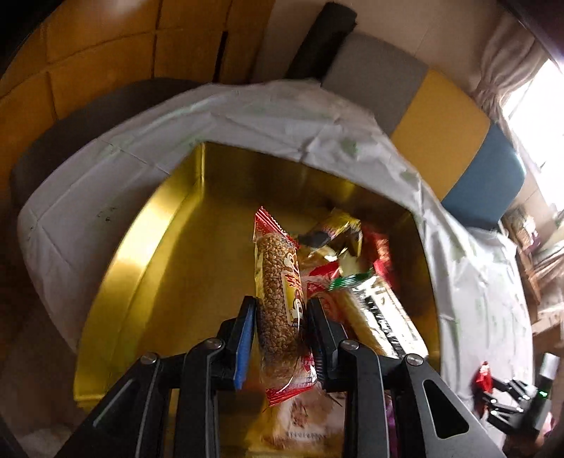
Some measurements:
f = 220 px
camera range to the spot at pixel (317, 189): 0.246 metres
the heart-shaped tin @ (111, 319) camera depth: Heart-shaped tin not found
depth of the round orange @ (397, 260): Not visible
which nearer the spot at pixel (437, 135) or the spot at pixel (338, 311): The spot at pixel (338, 311)
